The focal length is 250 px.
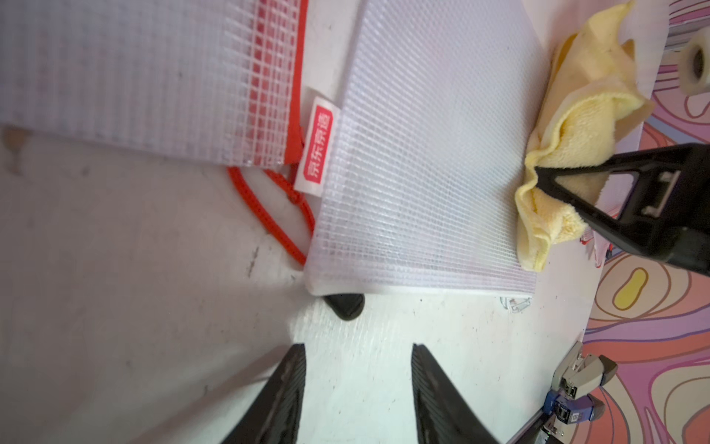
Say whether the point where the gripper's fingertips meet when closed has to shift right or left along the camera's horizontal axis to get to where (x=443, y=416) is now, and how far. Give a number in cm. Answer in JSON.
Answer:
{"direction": "right", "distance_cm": 2.2}

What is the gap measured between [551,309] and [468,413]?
371 millimetres

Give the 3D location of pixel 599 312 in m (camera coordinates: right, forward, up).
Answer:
(0.574, 0.581, -0.206)

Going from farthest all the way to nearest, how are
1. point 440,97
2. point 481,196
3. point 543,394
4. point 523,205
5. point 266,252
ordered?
1. point 543,394
2. point 523,205
3. point 481,196
4. point 440,97
5. point 266,252

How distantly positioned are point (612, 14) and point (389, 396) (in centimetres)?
28.3

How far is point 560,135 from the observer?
170 mm

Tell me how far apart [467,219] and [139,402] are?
0.168 metres

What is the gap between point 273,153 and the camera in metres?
0.081

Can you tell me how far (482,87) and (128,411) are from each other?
196 mm

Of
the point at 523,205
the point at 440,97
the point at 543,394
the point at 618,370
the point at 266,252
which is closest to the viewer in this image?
the point at 266,252

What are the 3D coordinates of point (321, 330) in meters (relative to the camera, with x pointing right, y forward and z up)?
(-0.015, 0.107, -0.045)

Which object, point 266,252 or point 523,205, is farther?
point 523,205

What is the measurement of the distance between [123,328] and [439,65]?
148 millimetres

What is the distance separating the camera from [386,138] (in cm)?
10.5

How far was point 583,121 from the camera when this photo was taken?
6.29 inches

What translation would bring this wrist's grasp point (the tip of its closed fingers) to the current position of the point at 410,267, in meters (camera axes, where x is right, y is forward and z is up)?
(0.030, 0.038, 0.026)

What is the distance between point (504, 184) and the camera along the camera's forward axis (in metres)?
0.181

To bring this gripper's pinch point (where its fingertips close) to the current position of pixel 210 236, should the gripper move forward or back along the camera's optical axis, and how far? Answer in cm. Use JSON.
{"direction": "back", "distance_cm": 2.0}

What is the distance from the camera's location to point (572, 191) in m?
0.182

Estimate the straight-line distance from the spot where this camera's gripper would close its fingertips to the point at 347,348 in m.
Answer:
0.025

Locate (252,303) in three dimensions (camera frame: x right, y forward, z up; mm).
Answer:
(-36, 87, -28)

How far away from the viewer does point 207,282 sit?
0.077 metres

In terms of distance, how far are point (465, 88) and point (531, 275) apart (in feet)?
0.708

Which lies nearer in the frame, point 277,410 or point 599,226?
point 277,410

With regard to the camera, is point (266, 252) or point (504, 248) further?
point (504, 248)

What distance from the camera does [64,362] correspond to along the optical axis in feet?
0.200

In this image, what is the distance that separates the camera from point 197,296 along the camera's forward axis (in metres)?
0.076
